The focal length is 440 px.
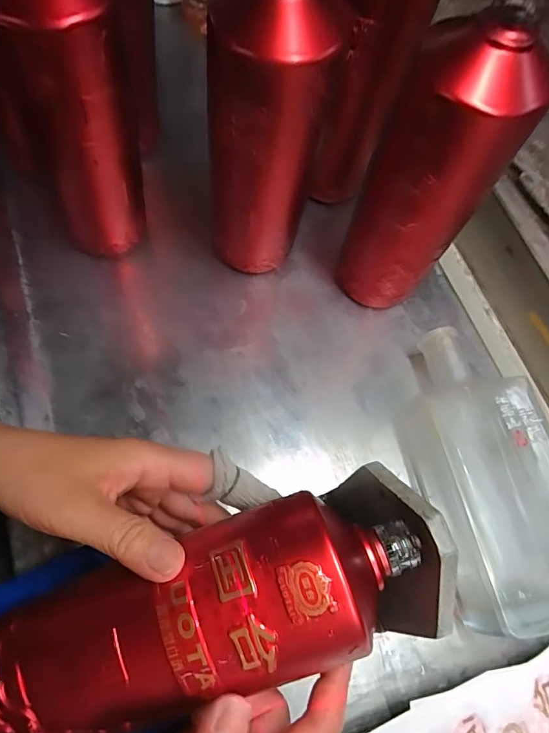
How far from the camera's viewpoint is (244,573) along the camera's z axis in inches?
7.09

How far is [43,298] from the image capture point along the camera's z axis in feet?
1.26

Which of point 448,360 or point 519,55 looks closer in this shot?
point 519,55

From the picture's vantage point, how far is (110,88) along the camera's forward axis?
0.996ft

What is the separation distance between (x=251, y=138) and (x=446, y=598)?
0.30 meters

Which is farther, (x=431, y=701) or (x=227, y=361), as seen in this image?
(x=227, y=361)

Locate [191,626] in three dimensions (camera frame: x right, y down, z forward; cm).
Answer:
(-3.6, 11.2, 17.1)

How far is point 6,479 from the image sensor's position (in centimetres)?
18.8

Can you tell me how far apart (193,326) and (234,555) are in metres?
0.25

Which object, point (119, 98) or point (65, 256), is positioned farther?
point (65, 256)

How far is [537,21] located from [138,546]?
0.34m

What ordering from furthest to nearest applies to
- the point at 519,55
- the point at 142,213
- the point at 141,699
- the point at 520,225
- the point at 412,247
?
the point at 520,225, the point at 142,213, the point at 412,247, the point at 519,55, the point at 141,699

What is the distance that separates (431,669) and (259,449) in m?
0.20

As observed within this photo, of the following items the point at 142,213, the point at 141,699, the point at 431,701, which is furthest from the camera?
the point at 142,213

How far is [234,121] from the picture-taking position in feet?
1.01

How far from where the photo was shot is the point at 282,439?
35.7cm

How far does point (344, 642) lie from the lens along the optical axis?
0.18 m

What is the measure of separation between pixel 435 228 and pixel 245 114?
153mm

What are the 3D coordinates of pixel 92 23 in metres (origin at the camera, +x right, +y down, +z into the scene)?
(-0.107, -0.191, 0.279)

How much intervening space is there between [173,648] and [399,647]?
0.20 metres

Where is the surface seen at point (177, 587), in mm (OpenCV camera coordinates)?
(-43, 99, 179)

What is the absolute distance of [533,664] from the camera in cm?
27.6

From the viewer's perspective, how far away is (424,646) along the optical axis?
294 millimetres
